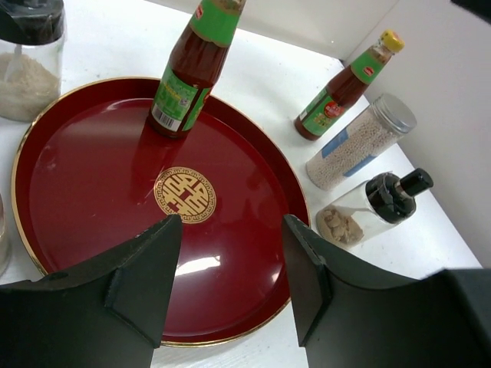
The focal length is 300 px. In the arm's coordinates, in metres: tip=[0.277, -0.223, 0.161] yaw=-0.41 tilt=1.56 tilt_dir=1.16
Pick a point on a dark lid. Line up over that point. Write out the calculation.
Dark lid: pixel (31, 22)
Spot straight below the gripper: (150, 303)
Error right in the image ~ -0.145 m
Error up in the image ~ 0.145 m
Image right, in the arm's axes = (cos(yaw), sin(yaw)) = (cos(-0.41), sin(-0.41)) = (0.917, -0.399)
Image up, in the arm's axes = (-sin(yaw), cos(yaw)) = (0.399, 0.917)
Move = error right * image right + error up * image up = -0.145 * (0.917, -0.399) + 0.145 * (0.399, 0.917) = (-0.075, 0.191) m
New position = tip + move = (0.277, -0.223) + (-0.075, 0.191) = (0.202, -0.032) m
Length of the move = sqrt((-0.075)**2 + 0.191**2) = 0.205 m
Lined up to begin with (within 0.02 m)? 0.205 >= 0.02, so no
